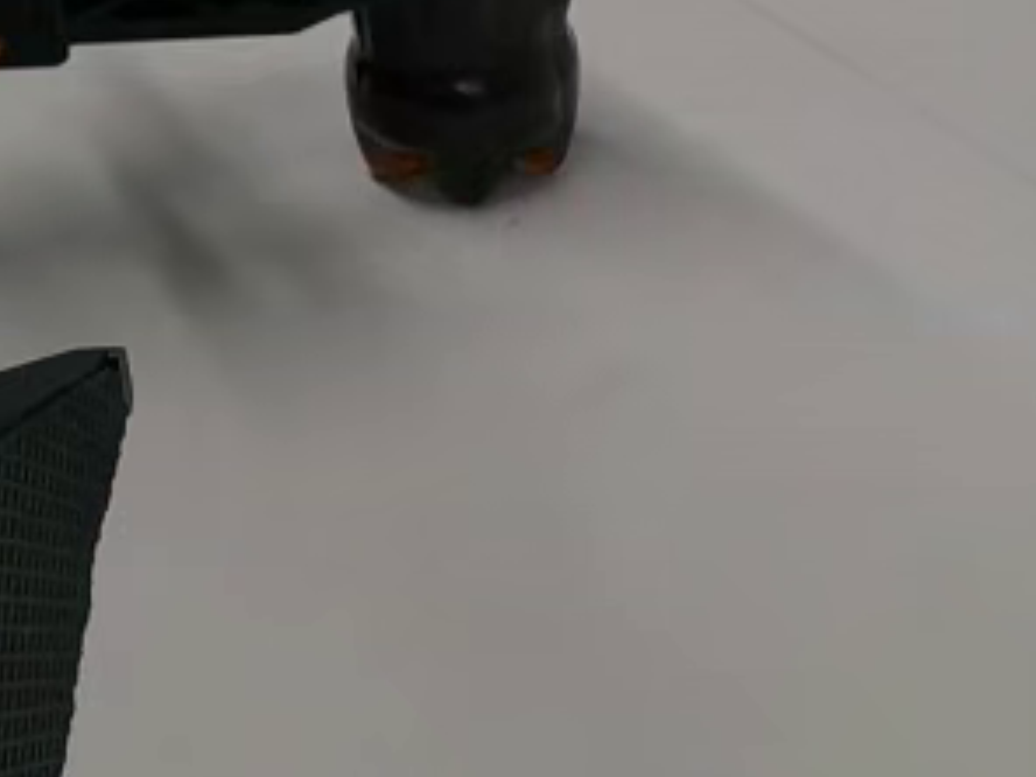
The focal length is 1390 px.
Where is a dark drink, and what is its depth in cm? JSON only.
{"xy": [463, 57], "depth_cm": 33.3}
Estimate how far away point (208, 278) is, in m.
0.345
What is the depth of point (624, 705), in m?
0.238
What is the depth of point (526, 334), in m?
0.325
